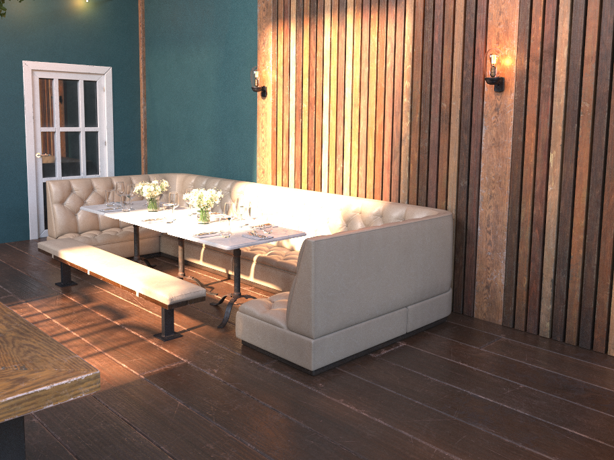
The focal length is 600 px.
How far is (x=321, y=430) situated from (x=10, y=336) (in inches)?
74.3

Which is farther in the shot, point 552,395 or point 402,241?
point 402,241

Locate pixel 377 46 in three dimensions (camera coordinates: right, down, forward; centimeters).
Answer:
(62, -163, 517)

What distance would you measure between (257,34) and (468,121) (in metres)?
2.78

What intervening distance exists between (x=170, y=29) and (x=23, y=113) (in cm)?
209

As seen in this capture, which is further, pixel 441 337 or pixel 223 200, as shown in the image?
pixel 223 200

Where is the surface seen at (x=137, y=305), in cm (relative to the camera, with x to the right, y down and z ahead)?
(-141, 63, 503)

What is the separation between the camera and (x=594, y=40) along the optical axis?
387 cm

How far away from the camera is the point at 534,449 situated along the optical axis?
2.95m

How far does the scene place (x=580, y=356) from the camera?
4.09 m

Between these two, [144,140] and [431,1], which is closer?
[431,1]

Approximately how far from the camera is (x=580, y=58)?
3946mm

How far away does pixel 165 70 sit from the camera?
307 inches

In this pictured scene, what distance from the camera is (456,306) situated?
4929mm

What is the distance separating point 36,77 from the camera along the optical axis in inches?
287

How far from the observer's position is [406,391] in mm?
3550

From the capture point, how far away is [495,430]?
123 inches

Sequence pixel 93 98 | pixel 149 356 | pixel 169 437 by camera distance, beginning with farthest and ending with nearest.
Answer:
pixel 93 98
pixel 149 356
pixel 169 437

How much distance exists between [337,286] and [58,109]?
5408 millimetres

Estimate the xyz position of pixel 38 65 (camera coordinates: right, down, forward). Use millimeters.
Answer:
(-3314, -2027, 7243)

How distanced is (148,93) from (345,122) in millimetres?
3778

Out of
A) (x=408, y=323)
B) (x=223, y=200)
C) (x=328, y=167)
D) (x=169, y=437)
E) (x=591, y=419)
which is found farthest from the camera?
(x=223, y=200)

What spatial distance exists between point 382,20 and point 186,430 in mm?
3694
